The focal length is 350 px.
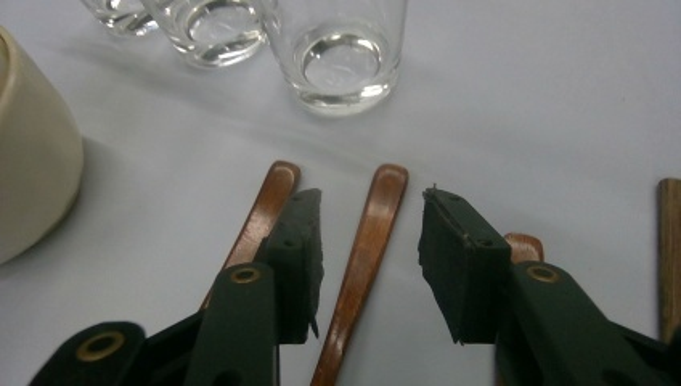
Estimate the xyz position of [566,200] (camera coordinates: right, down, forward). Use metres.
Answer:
(0.099, 0.003, 0.153)

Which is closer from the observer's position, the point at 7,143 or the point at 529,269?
the point at 529,269

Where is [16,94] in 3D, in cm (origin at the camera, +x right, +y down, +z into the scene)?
(-12.2, -3.7, 13.1)

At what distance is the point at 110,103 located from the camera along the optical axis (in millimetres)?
211

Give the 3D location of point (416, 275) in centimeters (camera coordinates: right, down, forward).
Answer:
(3.2, 3.4, 14.6)

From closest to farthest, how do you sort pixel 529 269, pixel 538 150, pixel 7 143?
1. pixel 529 269
2. pixel 7 143
3. pixel 538 150

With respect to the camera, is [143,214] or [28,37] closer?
[143,214]

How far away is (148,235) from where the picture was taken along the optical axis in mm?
168

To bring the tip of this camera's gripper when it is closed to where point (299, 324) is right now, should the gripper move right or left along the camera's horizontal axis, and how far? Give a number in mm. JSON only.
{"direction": "left", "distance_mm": 18}

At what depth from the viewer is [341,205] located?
164mm

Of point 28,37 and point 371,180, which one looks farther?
point 28,37

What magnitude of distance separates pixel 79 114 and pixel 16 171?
0.094 meters

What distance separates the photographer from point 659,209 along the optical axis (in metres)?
0.147

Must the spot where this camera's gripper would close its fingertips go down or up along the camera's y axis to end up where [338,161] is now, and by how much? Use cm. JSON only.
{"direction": "up", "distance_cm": 2.2}

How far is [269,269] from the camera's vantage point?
71 mm

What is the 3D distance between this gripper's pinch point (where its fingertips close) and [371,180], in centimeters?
5.7

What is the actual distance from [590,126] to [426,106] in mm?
79

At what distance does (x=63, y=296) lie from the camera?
15.9 cm

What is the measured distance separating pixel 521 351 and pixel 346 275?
0.088 metres

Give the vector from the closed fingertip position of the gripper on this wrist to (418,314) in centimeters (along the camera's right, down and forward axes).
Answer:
(2.2, 4.2, 2.7)

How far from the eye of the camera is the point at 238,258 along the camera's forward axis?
5.99 inches

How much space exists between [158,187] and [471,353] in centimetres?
16.4

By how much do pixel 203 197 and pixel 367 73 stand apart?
100 mm

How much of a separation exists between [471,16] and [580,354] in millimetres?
210

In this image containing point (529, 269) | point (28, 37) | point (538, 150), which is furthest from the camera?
point (28, 37)

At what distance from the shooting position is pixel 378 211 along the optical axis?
155mm

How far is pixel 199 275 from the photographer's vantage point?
6.15 inches
